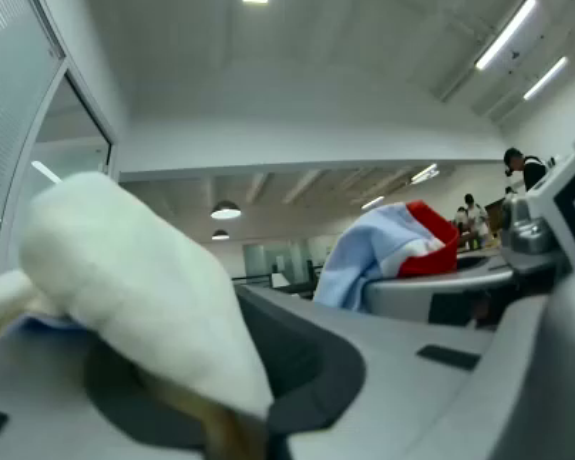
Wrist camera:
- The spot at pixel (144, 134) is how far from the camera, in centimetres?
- The spot at pixel (144, 134) sits about 168.4 centimetres away.
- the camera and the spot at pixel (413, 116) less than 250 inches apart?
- yes
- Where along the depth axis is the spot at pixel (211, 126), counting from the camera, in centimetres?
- It's 194.6 centimetres away.
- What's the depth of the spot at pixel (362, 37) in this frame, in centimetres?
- Roughly 216.3 centimetres.
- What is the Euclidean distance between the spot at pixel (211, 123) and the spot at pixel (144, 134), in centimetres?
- About 73.3 centimetres.
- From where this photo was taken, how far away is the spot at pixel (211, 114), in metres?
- Roughly 1.976 metres.
